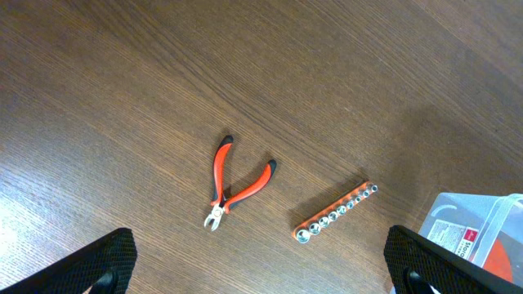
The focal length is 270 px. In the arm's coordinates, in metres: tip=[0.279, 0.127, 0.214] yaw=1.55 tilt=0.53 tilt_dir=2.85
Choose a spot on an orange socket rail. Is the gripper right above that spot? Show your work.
Orange socket rail: at (351, 195)
Where the gripper would land: (232, 186)
Gap right in the image ≈ 0.150 m
Gap up in the image ≈ -0.012 m
Image right, in the arm's axes = (cos(yaw), sin(yaw)) = (cos(1.55), sin(1.55)) = (0.021, 1.000)
Image up, in the arm's axes = (-sin(yaw), cos(yaw)) = (-1.000, 0.021)
Move = gap right × image right + gap up × image up = 0.150 × (0.021, 1.000) + (-0.012) × (-1.000, 0.021) = (0.015, 0.150) m
New position = tip + move = (0.279, 0.127) + (0.015, 0.150) = (0.294, 0.277) m
Distance to move = √(0.015² + 0.150²) = 0.151 m
Lined up (within 0.02 m)? 0.151 ≥ 0.02, so no
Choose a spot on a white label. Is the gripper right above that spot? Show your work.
White label: at (454, 236)
Where the gripper would land: (232, 186)
Gap right in the image ≈ 0.249 m
Gap up in the image ≈ -0.054 m
Image right, in the arm's axes = (cos(yaw), sin(yaw)) = (cos(1.55), sin(1.55)) = (0.021, 1.000)
Image up, in the arm's axes = (-sin(yaw), cos(yaw)) = (-1.000, 0.021)
Move = gap right × image right + gap up × image up = 0.249 × (0.021, 1.000) + (-0.054) × (-1.000, 0.021) = (0.059, 0.248) m
New position = tip + move = (0.279, 0.127) + (0.059, 0.248) = (0.338, 0.375) m
Distance to move = √(0.059² + 0.248²) = 0.255 m
Lined up (within 0.02 m)? 0.255 ≥ 0.02, so no
